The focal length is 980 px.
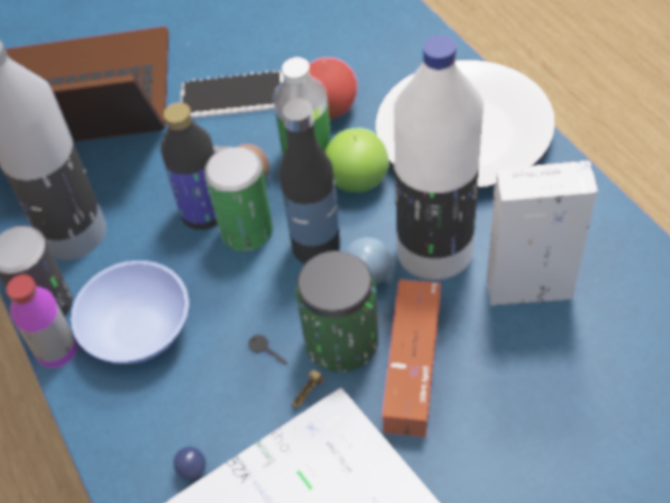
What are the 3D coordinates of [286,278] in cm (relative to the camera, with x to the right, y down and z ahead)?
(-5.8, 3.2, 117.9)

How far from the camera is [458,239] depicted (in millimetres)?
1114

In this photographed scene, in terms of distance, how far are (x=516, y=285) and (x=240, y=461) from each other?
35.6cm

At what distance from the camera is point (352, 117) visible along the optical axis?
4.358 ft

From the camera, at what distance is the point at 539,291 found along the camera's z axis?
1120 millimetres

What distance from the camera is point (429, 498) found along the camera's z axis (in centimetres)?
98.3

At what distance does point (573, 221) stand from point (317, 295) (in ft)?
0.863

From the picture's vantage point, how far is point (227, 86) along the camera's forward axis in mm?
1372

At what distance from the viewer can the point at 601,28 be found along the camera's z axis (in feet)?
8.288

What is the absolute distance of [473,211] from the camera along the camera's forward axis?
3.614 feet

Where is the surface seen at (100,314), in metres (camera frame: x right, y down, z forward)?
(-0.279, 0.075, 1.151)

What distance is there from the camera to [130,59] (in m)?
1.416

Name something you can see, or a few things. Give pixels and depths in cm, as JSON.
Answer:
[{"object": "laptop", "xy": [76, 101], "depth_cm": 119.3}, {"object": "bottle", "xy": [307, 186], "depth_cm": 107.4}, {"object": "ball", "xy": [189, 462], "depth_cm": 100.5}, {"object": "box", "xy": [539, 232], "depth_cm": 103.5}]
